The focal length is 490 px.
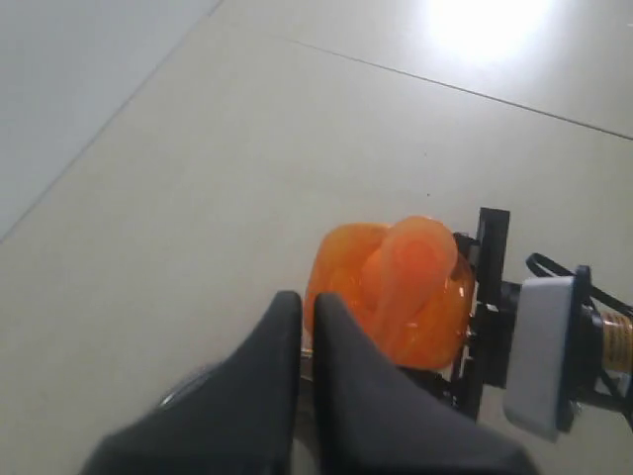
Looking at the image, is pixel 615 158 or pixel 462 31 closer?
pixel 615 158

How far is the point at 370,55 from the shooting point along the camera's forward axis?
694mm

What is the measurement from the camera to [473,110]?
648mm

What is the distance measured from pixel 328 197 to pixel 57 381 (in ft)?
1.021

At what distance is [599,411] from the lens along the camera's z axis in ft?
1.432

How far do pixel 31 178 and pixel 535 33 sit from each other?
2.373 feet

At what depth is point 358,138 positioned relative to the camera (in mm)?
600

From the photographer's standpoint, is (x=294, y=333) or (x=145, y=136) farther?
(x=145, y=136)

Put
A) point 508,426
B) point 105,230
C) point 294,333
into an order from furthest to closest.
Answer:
point 105,230 > point 508,426 > point 294,333

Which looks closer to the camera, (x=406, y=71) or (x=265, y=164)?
(x=265, y=164)

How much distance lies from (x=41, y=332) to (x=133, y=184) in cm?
17.3

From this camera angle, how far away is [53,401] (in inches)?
15.97

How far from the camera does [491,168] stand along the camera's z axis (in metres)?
0.591

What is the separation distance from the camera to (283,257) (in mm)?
497

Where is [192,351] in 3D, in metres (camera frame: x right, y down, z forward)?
(-0.109, 0.122, 0.437)

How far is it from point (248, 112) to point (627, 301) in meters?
0.469

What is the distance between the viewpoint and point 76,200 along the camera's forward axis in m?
0.516

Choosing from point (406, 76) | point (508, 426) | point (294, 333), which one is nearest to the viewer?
point (294, 333)

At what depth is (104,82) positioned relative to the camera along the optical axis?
0.567m

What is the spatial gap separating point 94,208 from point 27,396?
189 mm

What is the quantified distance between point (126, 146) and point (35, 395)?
27.5cm

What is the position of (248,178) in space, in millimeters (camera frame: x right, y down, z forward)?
(-74, -42, 550)

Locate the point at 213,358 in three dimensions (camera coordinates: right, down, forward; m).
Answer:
(-0.090, 0.127, 0.435)
